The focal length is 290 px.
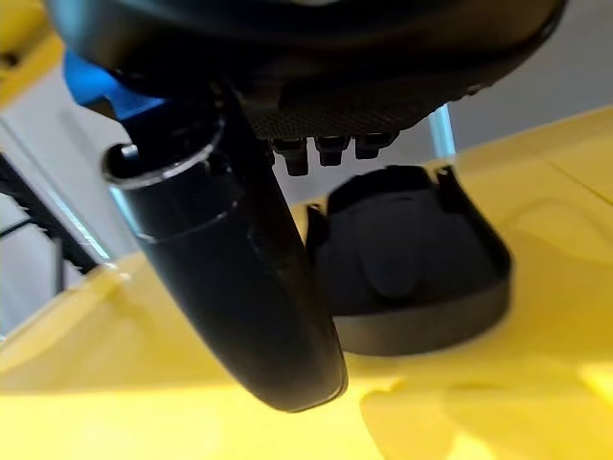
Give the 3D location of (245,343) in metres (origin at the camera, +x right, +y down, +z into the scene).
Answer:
(-0.014, 0.024, 0.066)

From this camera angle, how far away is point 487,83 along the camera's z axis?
66 millimetres

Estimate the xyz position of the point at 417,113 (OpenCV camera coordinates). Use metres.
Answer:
(0.029, -0.033, 0.076)

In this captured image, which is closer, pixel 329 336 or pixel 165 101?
pixel 165 101

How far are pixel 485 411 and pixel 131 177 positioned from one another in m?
0.192

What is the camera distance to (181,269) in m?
0.057

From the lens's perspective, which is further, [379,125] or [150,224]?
[379,125]

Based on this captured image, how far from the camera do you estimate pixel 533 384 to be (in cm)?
15.6

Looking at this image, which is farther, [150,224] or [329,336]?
[329,336]

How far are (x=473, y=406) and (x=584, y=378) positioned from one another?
0.060 metres

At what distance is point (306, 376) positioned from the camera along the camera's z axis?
75 mm

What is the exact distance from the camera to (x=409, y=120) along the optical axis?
0.080 metres

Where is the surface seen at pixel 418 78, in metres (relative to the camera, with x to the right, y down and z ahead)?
(0.024, -0.034, 0.061)

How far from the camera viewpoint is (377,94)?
0.066 metres

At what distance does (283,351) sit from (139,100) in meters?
0.060

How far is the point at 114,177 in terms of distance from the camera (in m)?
0.052

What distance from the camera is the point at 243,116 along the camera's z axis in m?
0.058

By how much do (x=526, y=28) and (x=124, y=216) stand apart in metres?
0.081

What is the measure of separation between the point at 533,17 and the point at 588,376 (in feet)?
0.612

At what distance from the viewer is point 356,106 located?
0.234ft
